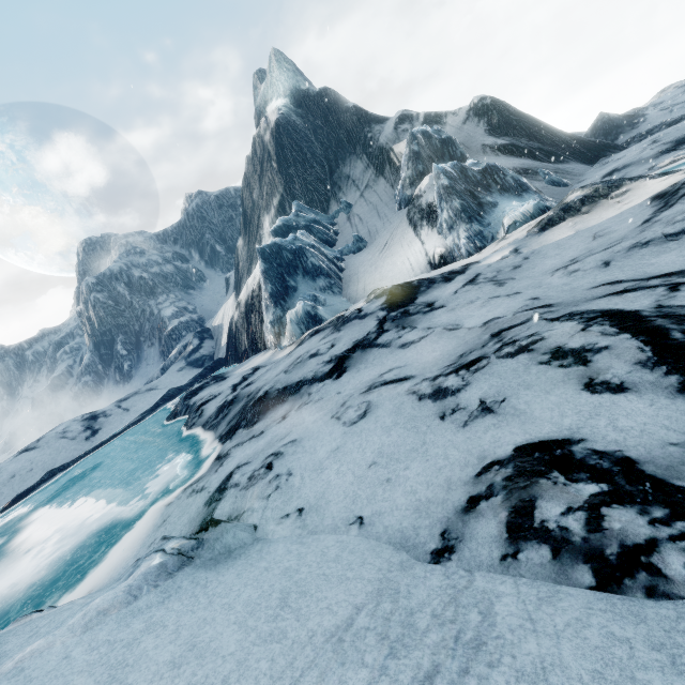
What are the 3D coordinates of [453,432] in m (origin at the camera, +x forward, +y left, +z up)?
(4.97, -1.61, -1.31)

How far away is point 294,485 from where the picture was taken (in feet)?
19.4

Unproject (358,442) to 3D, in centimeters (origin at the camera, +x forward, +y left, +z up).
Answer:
(626, -28, -183)

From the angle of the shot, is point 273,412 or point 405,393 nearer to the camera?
point 405,393

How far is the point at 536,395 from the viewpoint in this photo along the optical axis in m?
4.62

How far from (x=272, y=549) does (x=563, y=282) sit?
348 inches

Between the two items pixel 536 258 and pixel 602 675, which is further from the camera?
pixel 536 258

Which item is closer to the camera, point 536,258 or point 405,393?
point 405,393

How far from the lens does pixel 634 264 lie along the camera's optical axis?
25.3 ft

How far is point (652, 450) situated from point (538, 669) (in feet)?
7.19

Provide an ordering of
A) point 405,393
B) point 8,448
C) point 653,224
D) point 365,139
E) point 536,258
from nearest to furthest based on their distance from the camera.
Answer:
point 405,393 → point 653,224 → point 536,258 → point 365,139 → point 8,448

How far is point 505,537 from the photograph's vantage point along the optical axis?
293 centimetres

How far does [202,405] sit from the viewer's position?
17.9 meters

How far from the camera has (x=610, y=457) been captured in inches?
123

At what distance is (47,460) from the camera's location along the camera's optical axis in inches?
1120

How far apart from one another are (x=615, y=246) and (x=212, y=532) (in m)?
11.2

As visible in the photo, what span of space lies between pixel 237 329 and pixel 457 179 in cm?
2190

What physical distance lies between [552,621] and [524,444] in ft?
6.56

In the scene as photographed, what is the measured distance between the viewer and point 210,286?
64.9 m

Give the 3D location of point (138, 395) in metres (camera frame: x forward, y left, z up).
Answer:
(37.16, 22.12, -5.75)

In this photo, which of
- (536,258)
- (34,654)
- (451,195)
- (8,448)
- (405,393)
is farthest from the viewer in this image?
(8,448)

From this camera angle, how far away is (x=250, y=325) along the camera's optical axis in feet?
94.0

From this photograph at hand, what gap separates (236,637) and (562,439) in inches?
146
